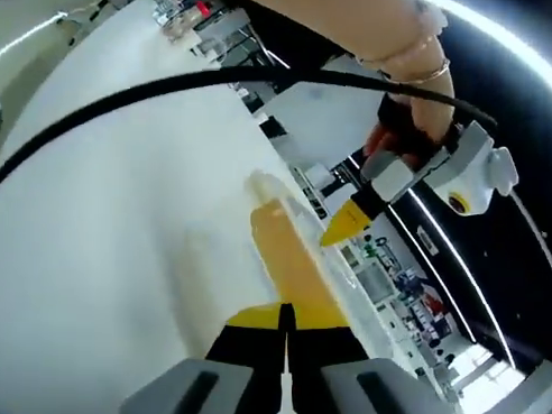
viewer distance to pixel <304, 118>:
317.2 centimeters
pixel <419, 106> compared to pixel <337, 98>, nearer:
pixel <419, 106>
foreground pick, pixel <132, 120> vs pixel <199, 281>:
pixel <199, 281>
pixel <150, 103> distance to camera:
24.0 centimeters
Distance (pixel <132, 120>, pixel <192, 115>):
19.7 centimeters
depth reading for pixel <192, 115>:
36.7 centimeters
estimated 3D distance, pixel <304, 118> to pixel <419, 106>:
325.3 centimeters
